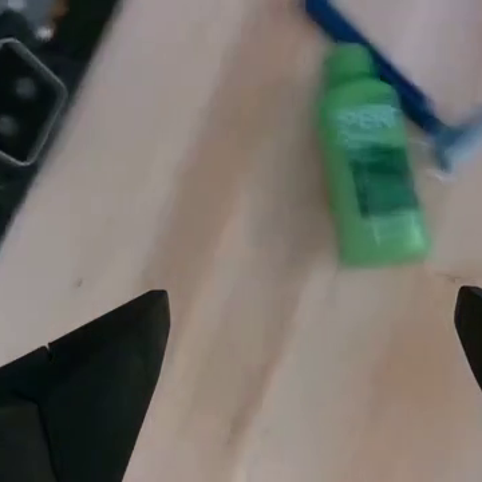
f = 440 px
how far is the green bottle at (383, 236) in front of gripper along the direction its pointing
Close to 6.5 cm.
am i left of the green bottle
yep
